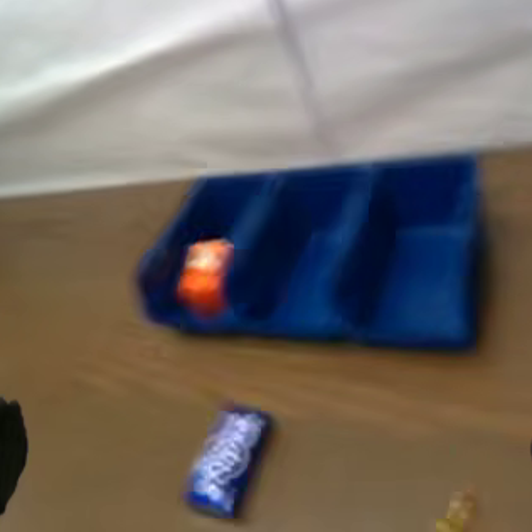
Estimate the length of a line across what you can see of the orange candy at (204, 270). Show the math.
Actual span: about 8.0 cm
Opposite edges: (198, 317), (209, 240)
Span in the image = sqrt((209 - 198)^2 + (317 - 240)^2) = 78 px
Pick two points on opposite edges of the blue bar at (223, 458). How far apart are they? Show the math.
Actual span: about 4.2 cm
Opposite edges: (201, 450), (254, 471)
Span in the image = sqrt((254 - 201)^2 + (471 - 450)^2) = 57 px
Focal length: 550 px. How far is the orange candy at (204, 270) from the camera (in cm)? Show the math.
Distance from the camera = focal length * actual span / span in the image = 550 * 8.0 / 78 = 56.4 cm
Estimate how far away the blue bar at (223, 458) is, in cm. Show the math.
Distance from the camera = focal length * actual span / span in the image = 550 * 4.2 / 57 = 40.5 cm
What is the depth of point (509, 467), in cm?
34.8
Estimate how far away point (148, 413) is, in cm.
48.2
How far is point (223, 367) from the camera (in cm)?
49.3
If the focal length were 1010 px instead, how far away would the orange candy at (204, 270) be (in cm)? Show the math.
Distance from the camera = focal length * actual span / span in the image = 1010 * 8.0 / 78 = 103.6 cm
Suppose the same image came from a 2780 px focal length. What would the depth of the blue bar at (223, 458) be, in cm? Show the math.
Distance from the camera = focal length * actual span / span in the image = 2780 * 4.2 / 57 = 204.8 cm
